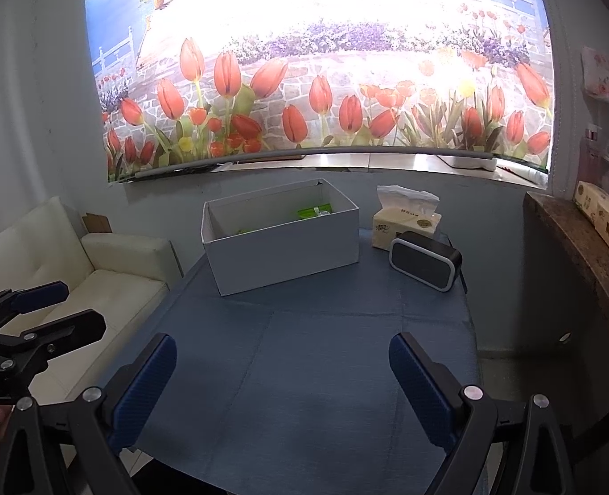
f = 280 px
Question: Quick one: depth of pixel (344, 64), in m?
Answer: around 0.543 meters

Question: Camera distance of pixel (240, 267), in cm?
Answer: around 48.2 centimeters

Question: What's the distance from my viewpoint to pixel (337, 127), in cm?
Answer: around 64.2 centimeters

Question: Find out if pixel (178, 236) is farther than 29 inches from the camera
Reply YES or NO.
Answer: YES

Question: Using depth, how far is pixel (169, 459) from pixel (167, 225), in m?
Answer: around 0.901 meters

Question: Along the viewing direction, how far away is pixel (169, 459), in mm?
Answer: around 234 millimeters

